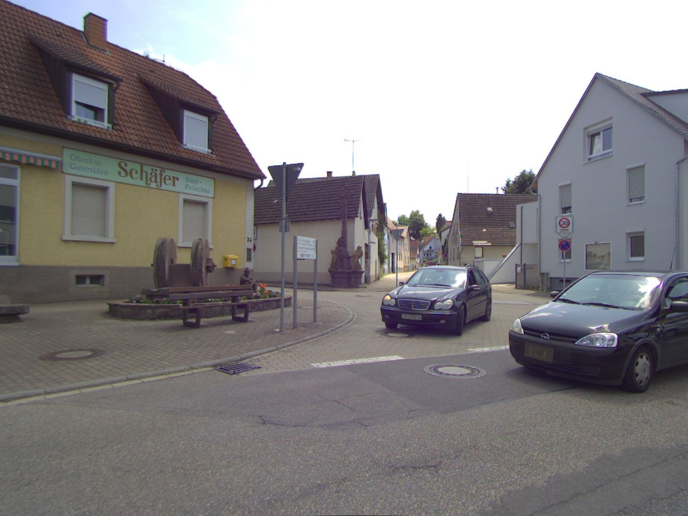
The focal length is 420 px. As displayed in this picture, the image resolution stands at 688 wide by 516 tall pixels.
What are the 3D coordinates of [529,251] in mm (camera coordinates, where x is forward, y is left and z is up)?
(35683, -15938, 524)

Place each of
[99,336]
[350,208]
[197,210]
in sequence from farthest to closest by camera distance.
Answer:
[350,208] > [197,210] > [99,336]

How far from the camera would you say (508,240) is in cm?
4316

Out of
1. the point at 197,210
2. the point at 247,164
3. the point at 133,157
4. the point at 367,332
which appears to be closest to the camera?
the point at 367,332

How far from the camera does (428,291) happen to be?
8.50 metres

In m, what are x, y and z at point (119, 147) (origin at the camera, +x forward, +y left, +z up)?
(13.70, 7.07, 3.34)

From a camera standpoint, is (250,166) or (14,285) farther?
(250,166)

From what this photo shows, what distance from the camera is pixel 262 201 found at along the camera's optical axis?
100ft

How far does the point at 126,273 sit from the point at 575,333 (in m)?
13.1

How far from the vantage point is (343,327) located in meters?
8.81

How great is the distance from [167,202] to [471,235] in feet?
115

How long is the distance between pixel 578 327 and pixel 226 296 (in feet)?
27.4

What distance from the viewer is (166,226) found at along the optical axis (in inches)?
591

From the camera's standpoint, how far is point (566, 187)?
23981 millimetres

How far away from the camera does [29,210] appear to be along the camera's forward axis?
39.4ft

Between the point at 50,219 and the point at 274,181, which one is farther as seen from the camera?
the point at 50,219

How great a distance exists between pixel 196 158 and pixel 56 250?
205 inches

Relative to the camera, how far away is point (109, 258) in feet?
44.5

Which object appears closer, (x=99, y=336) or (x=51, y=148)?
(x=99, y=336)

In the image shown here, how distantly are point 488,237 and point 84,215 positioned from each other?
38126mm

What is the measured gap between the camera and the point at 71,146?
504 inches

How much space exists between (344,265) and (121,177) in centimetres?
1300

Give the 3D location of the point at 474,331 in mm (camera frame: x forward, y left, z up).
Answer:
(8855, -2770, -1493)
